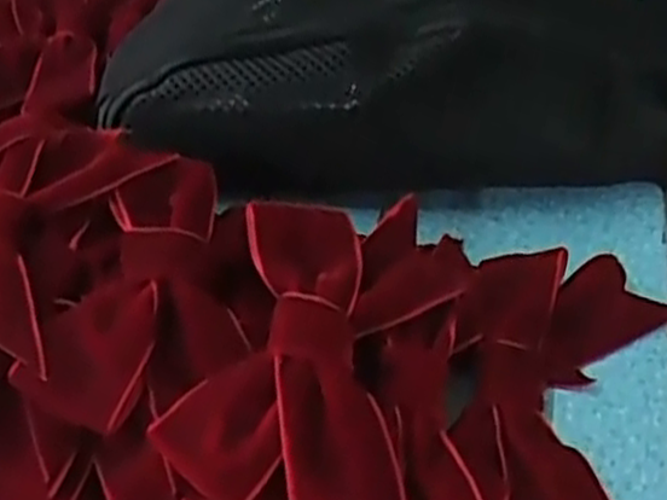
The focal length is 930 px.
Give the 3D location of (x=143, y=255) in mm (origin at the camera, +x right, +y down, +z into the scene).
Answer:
(-67, 2, 331)

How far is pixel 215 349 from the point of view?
0.313 metres

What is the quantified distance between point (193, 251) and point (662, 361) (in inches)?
7.34

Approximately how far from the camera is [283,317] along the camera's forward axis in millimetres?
317

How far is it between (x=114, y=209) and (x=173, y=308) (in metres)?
0.055

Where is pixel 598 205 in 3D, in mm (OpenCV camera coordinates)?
(118, -20, 405)

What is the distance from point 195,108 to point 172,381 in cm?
13.8

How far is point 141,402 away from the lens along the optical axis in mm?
307

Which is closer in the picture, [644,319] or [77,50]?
[644,319]

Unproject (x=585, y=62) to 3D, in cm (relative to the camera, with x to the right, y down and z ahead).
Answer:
(10.9, -8.2, 39.4)

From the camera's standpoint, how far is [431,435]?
0.325 m

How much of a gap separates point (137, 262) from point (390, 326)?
0.302ft

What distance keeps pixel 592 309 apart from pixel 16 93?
1.002 ft

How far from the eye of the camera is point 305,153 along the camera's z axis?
0.406m

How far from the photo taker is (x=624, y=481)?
1.096 feet

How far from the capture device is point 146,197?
354 millimetres

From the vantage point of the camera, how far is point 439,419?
0.328m

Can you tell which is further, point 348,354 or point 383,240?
point 383,240

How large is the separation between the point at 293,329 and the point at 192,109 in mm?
131

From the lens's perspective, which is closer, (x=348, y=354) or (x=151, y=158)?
(x=348, y=354)

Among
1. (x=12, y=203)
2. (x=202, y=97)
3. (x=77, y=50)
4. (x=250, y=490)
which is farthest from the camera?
(x=77, y=50)

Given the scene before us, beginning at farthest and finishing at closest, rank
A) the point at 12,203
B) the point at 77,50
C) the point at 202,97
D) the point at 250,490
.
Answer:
the point at 77,50 → the point at 202,97 → the point at 12,203 → the point at 250,490

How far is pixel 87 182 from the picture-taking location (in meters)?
0.350
